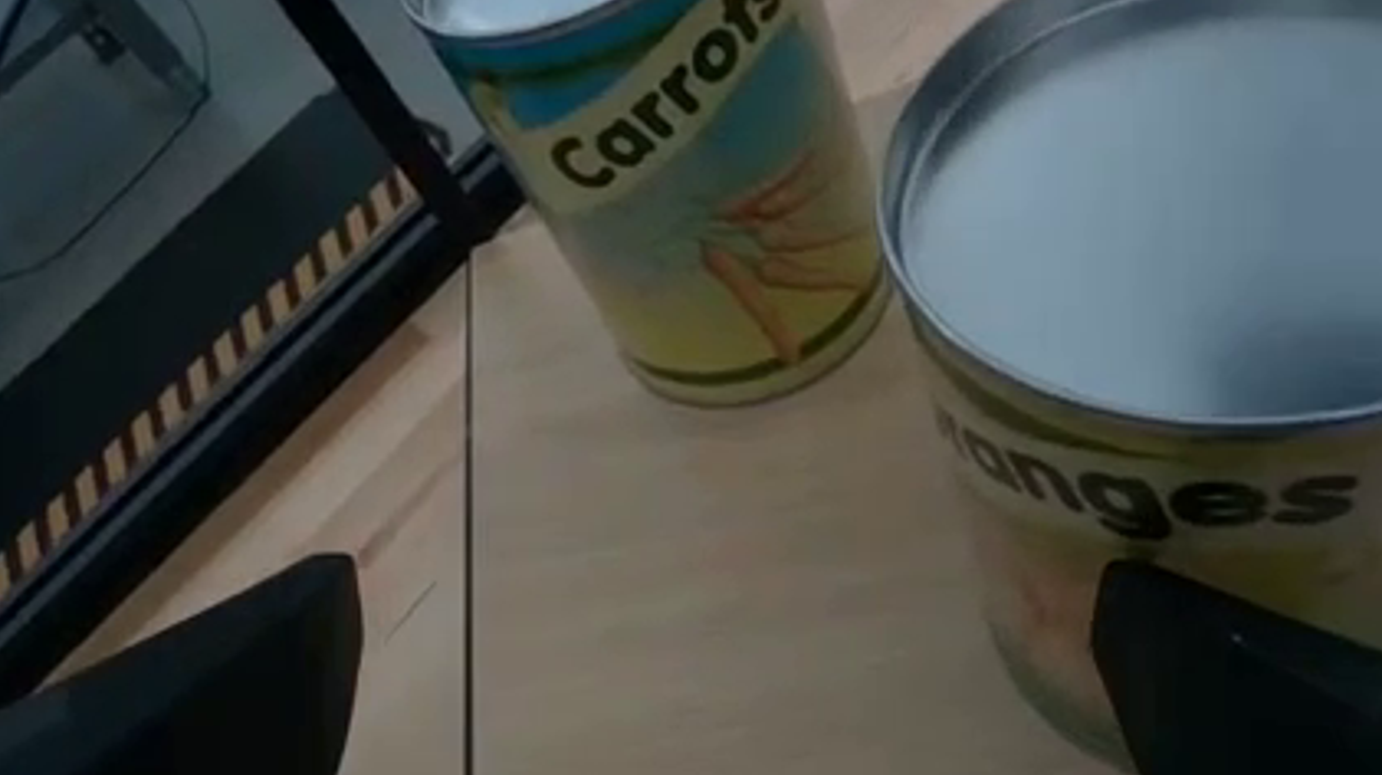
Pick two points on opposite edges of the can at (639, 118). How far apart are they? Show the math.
Real size ≈ 6.3 cm
Endpoints: (509, 160), (834, 56)
Size in pixels = √((834 − 509)² + (160 − 56)²) = 341 px
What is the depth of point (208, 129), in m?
2.272
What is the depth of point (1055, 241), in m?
0.108
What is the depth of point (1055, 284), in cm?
10.5
